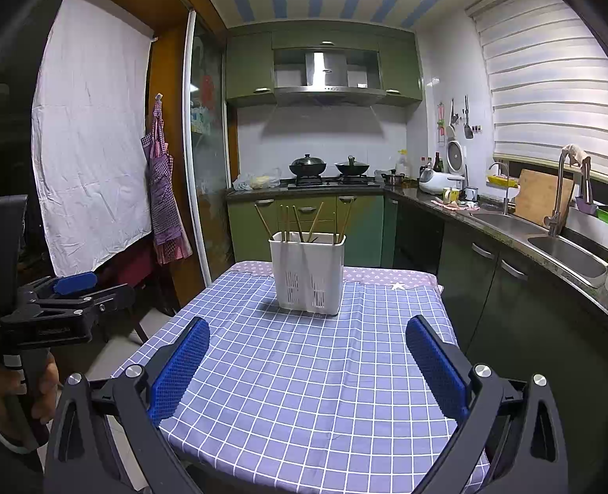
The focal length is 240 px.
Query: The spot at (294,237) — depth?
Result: about 50.9 centimeters
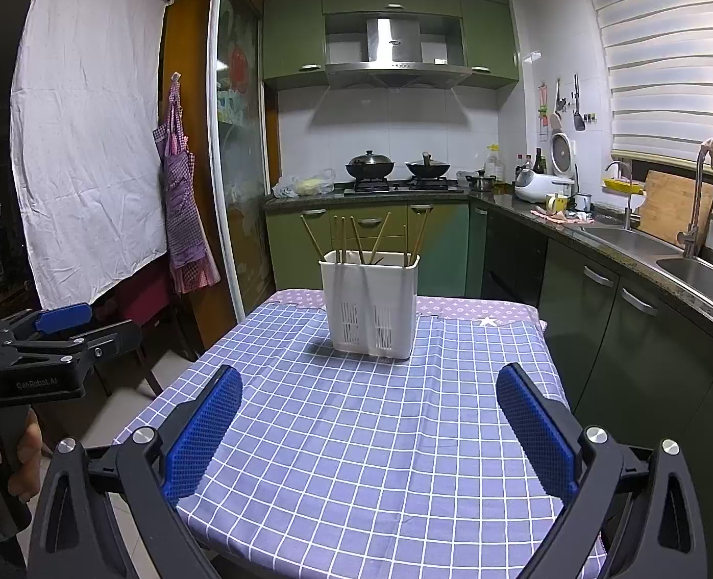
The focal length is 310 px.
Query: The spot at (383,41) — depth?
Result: about 161.7 centimeters
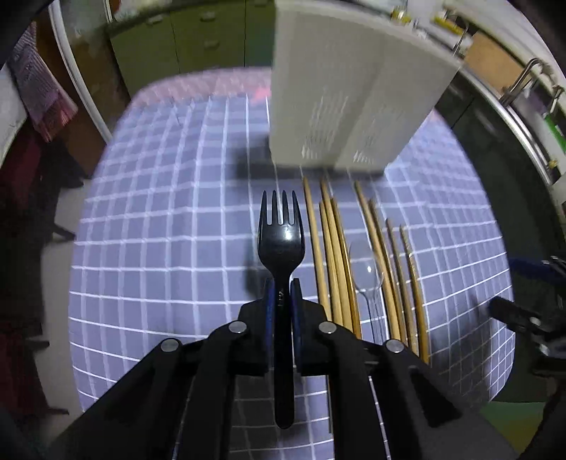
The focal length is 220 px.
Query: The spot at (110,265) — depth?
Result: about 16.0 centimeters
